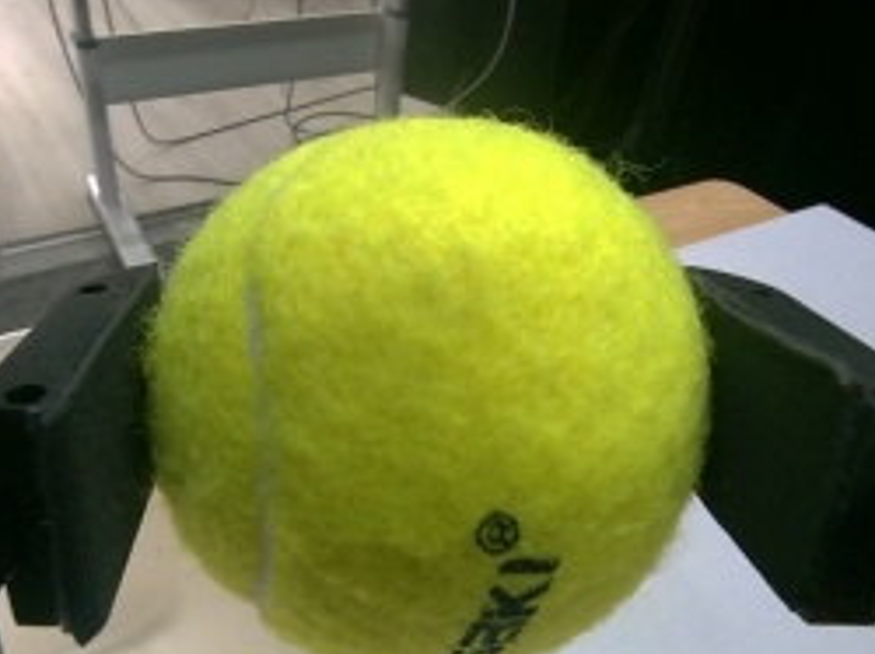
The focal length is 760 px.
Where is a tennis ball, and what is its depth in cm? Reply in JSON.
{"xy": [425, 344], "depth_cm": 7.6}
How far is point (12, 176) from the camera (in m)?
1.929
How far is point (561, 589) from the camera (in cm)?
8.5
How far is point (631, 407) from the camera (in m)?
0.082
